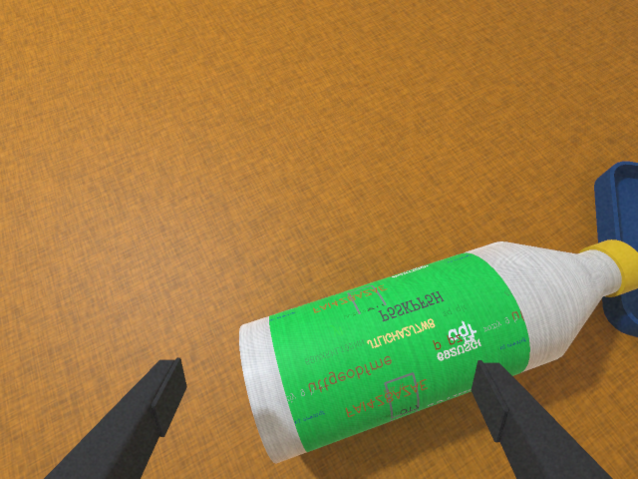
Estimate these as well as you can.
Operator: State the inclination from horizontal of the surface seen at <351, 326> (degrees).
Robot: 18°
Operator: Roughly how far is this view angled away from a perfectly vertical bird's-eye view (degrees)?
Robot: 24°
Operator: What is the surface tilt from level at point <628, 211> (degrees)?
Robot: 0°
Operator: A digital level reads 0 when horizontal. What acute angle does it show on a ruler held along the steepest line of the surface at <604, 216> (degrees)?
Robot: 90°
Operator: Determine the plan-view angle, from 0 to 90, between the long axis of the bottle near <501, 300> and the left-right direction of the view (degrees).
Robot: 18°
